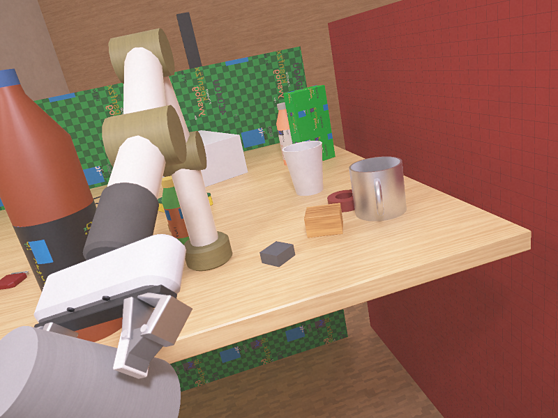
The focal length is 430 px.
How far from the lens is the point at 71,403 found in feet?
0.748

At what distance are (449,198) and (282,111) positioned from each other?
0.499 metres

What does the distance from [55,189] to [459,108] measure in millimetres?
706

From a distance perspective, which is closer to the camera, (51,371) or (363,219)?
(51,371)

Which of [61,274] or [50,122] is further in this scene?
[50,122]

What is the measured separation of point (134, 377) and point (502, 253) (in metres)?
0.484

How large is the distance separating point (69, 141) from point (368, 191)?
0.417m

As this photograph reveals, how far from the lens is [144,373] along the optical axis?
0.254 m

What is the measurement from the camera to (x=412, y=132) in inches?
39.84

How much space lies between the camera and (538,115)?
2.120 feet

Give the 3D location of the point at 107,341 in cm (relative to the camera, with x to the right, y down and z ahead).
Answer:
(-20.0, 15.6, 50.5)

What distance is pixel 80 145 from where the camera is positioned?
125.0 cm

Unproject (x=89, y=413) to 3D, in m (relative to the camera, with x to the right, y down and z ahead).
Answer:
(-0.103, 0.111, 0.235)

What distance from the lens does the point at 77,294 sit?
0.961ft

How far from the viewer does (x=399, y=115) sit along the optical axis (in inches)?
41.42

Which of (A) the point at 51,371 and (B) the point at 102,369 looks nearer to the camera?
(A) the point at 51,371

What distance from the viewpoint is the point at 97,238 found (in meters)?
0.305

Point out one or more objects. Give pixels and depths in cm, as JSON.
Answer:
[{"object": "block", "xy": [323, 220], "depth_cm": 65.3}, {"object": "box", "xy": [310, 118], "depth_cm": 103.4}, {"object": "mug", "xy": [376, 184], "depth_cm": 63.1}, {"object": "bottle", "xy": [44, 190], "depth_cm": 44.9}]
